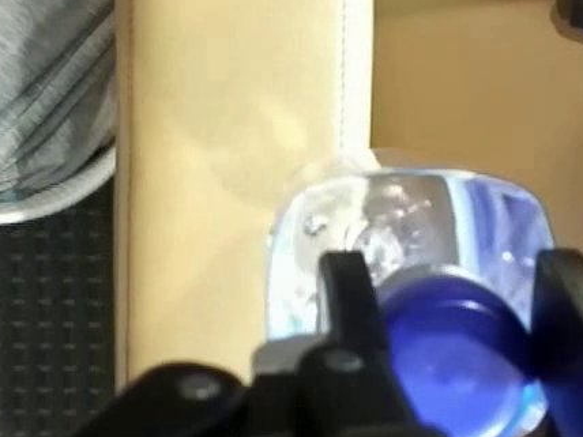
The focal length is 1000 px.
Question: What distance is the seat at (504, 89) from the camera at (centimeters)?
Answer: Roughly 63.1 centimeters

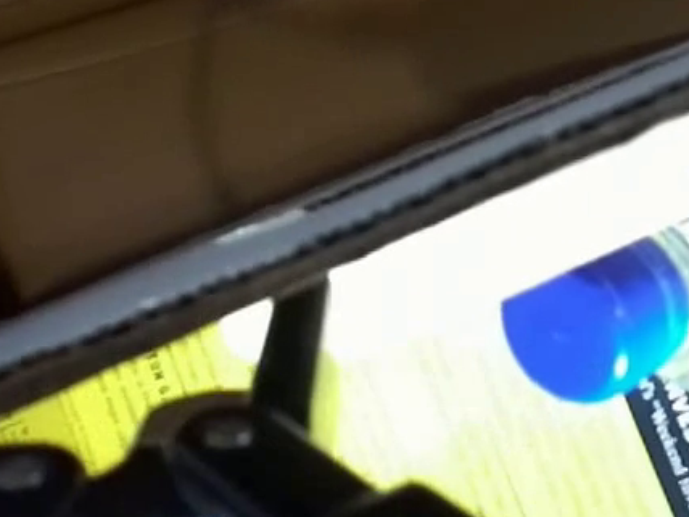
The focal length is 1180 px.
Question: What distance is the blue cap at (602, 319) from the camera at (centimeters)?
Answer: Roughly 19.7 centimeters

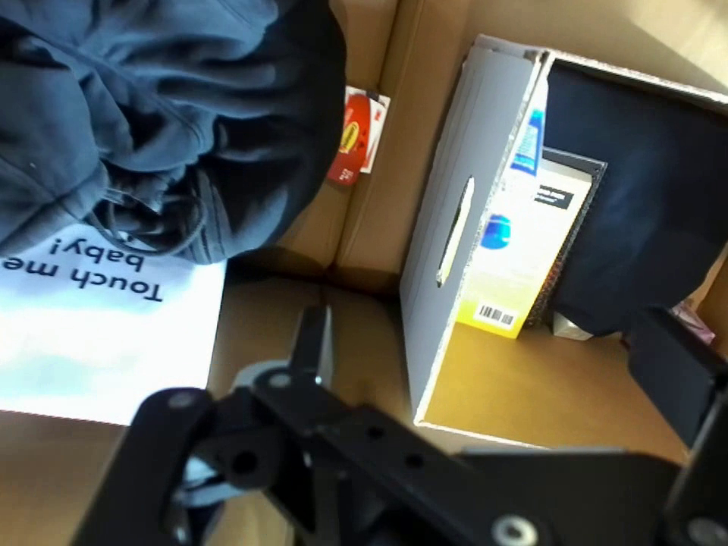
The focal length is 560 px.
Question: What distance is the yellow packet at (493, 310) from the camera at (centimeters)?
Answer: Roughly 65.0 centimeters

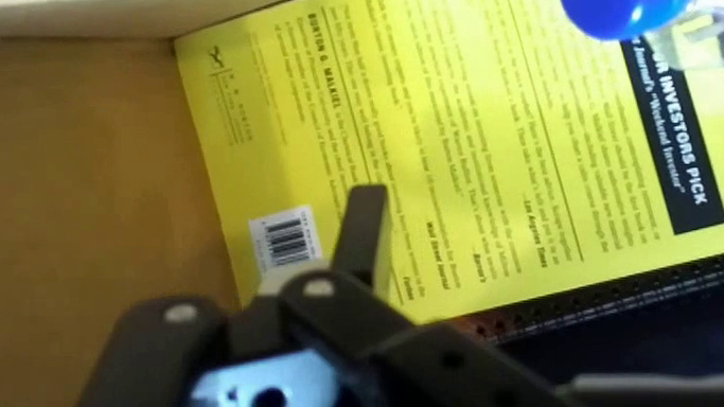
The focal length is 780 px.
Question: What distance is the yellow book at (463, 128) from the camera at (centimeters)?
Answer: Roughly 29.9 centimeters

